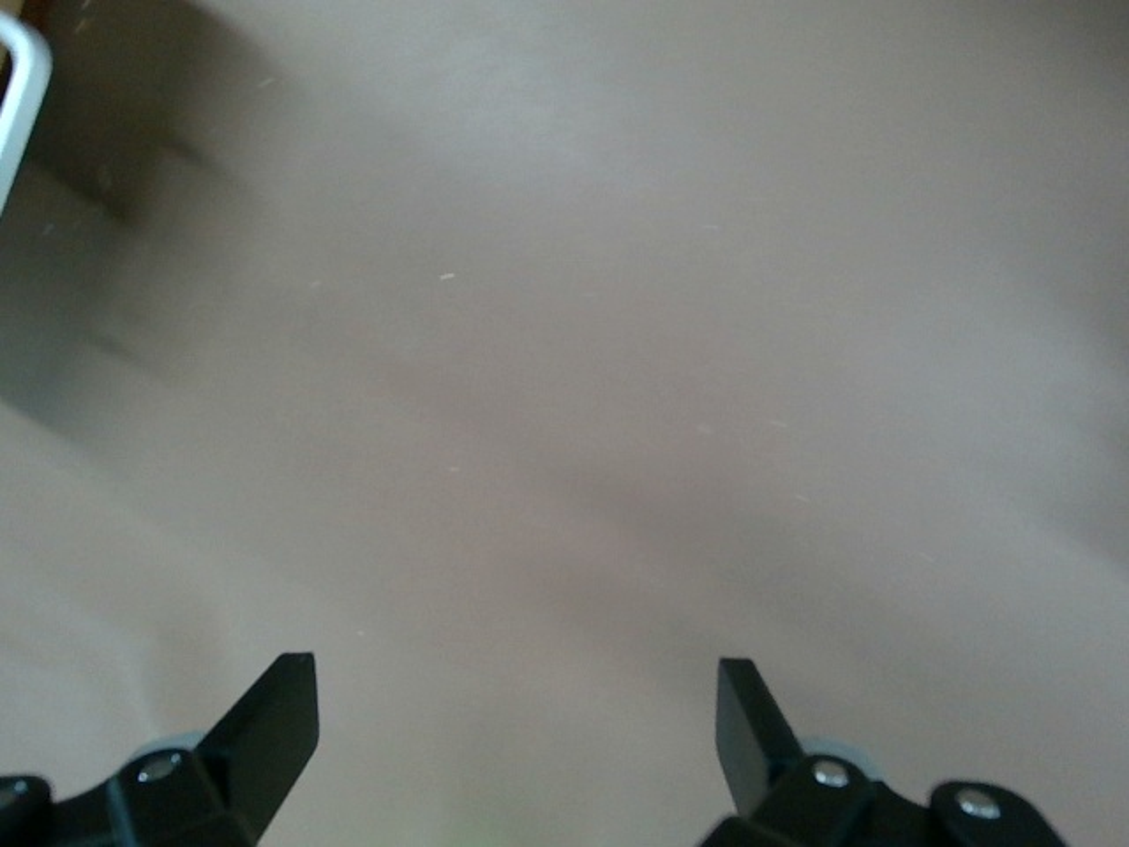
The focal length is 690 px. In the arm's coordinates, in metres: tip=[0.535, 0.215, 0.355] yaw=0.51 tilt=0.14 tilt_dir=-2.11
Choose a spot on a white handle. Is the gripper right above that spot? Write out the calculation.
White handle: pixel (37, 71)
Going straight down, the gripper lands at: (606, 418)
Gap right in the image: about -0.305 m
Gap up in the image: about 0.215 m
Image right, in the arm's axes = (cos(yaw), sin(yaw)) = (cos(0.51), sin(0.51)) = (0.873, 0.488)
Image up, in the arm's axes = (-sin(yaw), cos(yaw)) = (-0.488, 0.873)
Move = gap right * image right + gap up * image up = -0.305 * (0.873, 0.488) + 0.215 * (-0.488, 0.873) = (-0.371, 0.039) m
New position = tip + move = (0.535, 0.215) + (-0.371, 0.039) = (0.164, 0.254) m
Distance to move = sqrt((-0.371)^2 + 0.039^2) = 0.373 m
Lined up (within 0.02 m)? 0.373 >= 0.02, so no
